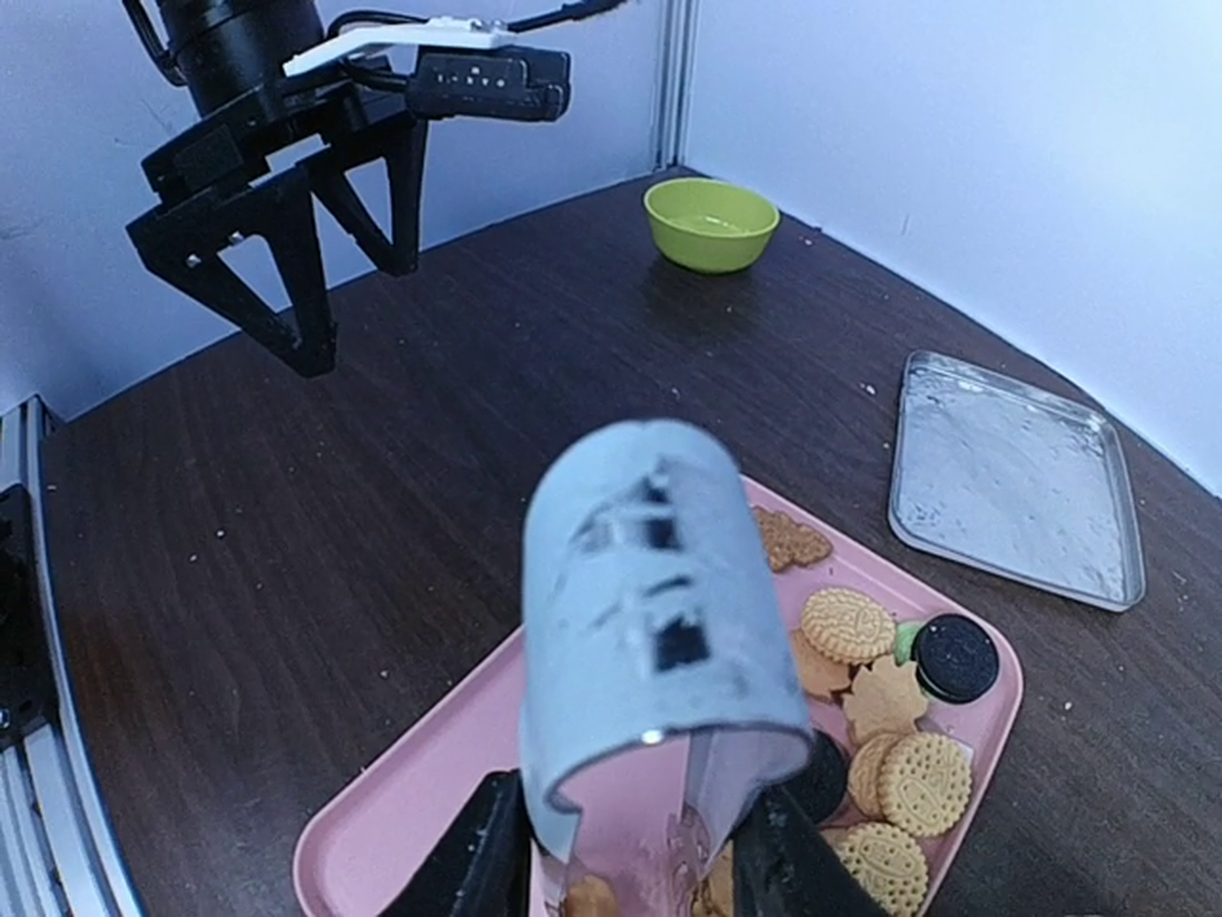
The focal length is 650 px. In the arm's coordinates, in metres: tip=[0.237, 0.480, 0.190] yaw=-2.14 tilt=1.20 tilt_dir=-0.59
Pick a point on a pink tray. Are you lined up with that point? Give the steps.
Pink tray: at (375, 831)
Going straight down, the gripper lands at: (611, 902)
Error right in the picture ≈ -0.099 m
Error up in the picture ≈ 0.022 m
Picture right, in the arm's axes = (cos(yaw), sin(yaw)) = (cos(-2.14), sin(-2.14)) = (-0.539, -0.842)
Picture up, in the arm's axes = (-sin(yaw), cos(yaw)) = (0.842, -0.539)
Move = error right * picture right + error up * picture up = -0.099 * (-0.539, -0.842) + 0.022 * (0.842, -0.539) = (0.072, 0.072) m
Target = tip + move = (0.237, 0.480) + (0.072, 0.072) = (0.309, 0.552) m
Distance to move = sqrt(0.072^2 + 0.072^2) = 0.102 m
Lined up (within 0.02 m)? 0.102 >= 0.02, so no
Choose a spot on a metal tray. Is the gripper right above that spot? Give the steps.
Metal tray: at (1012, 488)
Going straight down, the gripper lands at: (611, 902)
Error right in the picture ≈ 0.265 m
Error up in the picture ≈ 0.220 m
Picture right, in the arm's axes = (cos(yaw), sin(yaw)) = (cos(-2.14), sin(-2.14)) = (-0.539, -0.842)
Picture up, in the arm's axes = (-sin(yaw), cos(yaw)) = (0.842, -0.539)
Move = error right * picture right + error up * picture up = 0.265 * (-0.539, -0.842) + 0.220 * (0.842, -0.539) = (0.042, -0.342) m
Target = tip + move = (0.237, 0.480) + (0.042, -0.342) = (0.279, 0.138) m
Distance to move = sqrt(0.042^2 + (-0.342)^2) = 0.345 m
Lined up (within 0.02 m)? 0.345 >= 0.02, so no
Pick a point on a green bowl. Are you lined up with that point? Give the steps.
Green bowl: at (694, 234)
Going straight down, the gripper lands at: (611, 902)
Error right in the picture ≈ 0.062 m
Error up in the picture ≈ 0.429 m
Picture right, in the arm's axes = (cos(yaw), sin(yaw)) = (cos(-2.14), sin(-2.14)) = (-0.539, -0.842)
Picture up, in the arm's axes = (-sin(yaw), cos(yaw)) = (0.842, -0.539)
Move = error right * picture right + error up * picture up = 0.062 * (-0.539, -0.842) + 0.429 * (0.842, -0.539) = (0.328, -0.283) m
Target = tip + move = (0.237, 0.480) + (0.328, -0.283) = (0.565, 0.197) m
Distance to move = sqrt(0.328^2 + (-0.283)^2) = 0.433 m
Lined up (within 0.02 m)? 0.433 >= 0.02, so no
